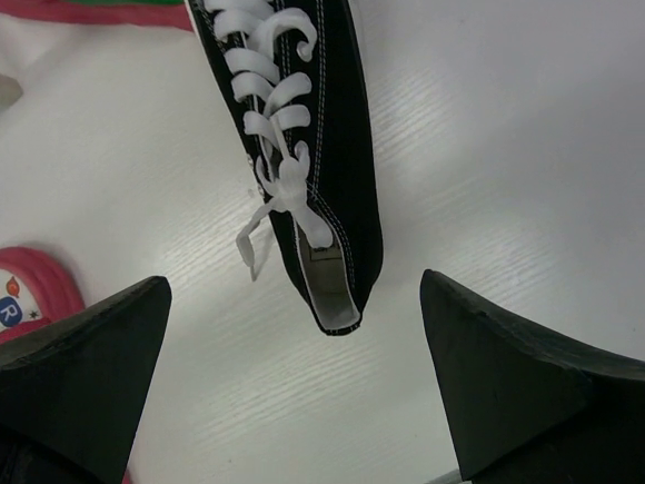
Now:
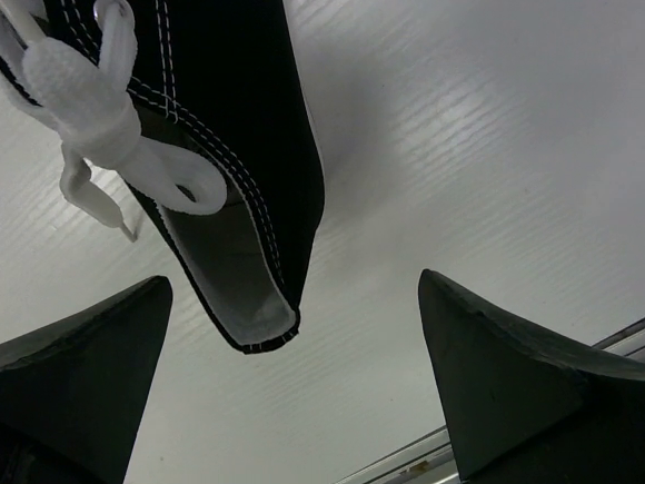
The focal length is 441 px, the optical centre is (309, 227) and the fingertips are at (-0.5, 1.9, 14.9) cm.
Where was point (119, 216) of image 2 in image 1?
[253, 260]
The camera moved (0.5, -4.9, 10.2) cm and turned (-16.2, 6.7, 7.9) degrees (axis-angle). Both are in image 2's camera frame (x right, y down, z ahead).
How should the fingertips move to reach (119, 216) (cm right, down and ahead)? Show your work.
Same point in image 1: (253, 260)
Lens distortion: small
With the camera's turn undone = (253, 260) rotated by (16.2, -6.7, -7.9) degrees = (194, 145)
Parallax in x = 194 − 119 = 75 px
Pixels from centre = 194 − 309 = -115 px
Depth = (focal length × move right − pixels from centre × move ahead) / parallax = (441 × 0.5 − (-115) × 10.2) / 75 = (220.5 − (-1173)) / 75 = 1393.5 / 75 = 18.6 cm
Right of the camera = (x − centre x) × depth / focal length = (119 − 309) × 18.6 / 441 = -8.0 cm
Down from the camera = (y − centre y) × depth / focal length = (216 − 227) × 18.6 / 441 = -0.5 cm
Offset = (right, down, depth) − fingertips = (-8.0, -0.5, 18.6) − (-0.5, 1.9, 14.9) = (-7.5, -2.4, 3.7) cm
Between the fingers? no
